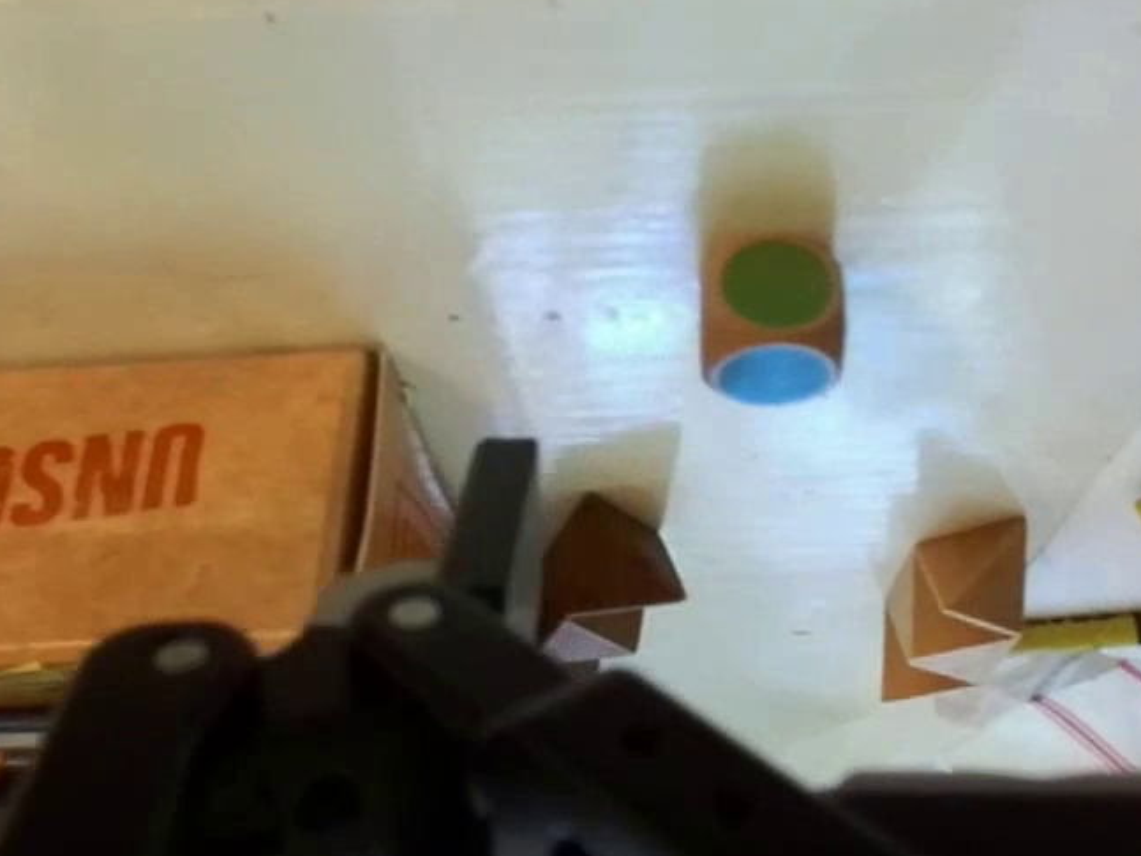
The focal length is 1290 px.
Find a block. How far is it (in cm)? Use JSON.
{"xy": [773, 304], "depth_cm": 18.2}
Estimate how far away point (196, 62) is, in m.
0.162
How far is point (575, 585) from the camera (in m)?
0.265
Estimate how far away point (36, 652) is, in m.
0.190
